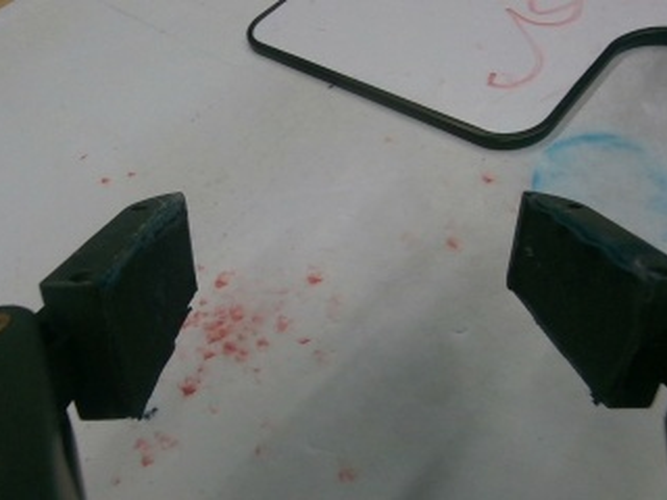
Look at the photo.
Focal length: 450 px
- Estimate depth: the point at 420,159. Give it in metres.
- 0.166 metres
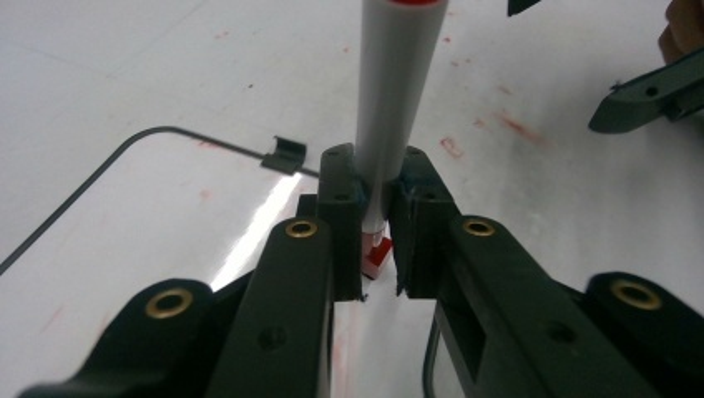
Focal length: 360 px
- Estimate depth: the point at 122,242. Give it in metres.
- 0.143 metres
